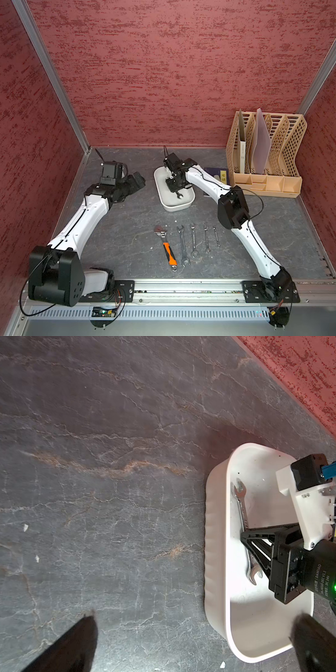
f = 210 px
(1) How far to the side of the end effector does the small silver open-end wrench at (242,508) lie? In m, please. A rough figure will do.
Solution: 0.08 right
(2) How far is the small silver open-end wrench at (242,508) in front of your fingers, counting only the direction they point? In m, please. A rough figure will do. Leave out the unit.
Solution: 0.23
